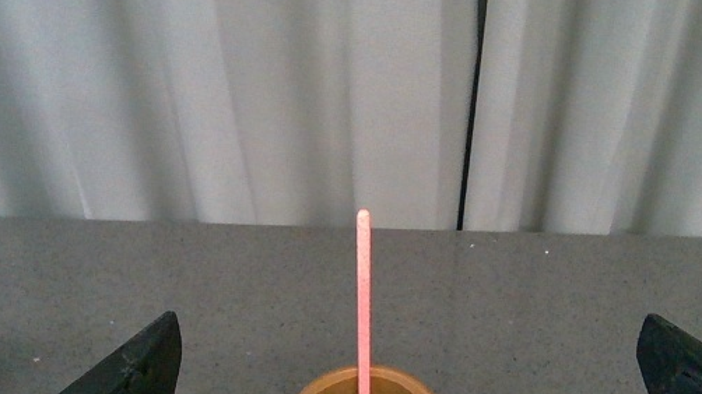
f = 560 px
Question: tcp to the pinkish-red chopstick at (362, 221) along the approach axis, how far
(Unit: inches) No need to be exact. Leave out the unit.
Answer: 7

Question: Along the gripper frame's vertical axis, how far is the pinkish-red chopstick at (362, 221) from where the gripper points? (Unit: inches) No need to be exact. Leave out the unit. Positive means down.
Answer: 3

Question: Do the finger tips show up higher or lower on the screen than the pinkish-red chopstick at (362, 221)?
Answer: lower

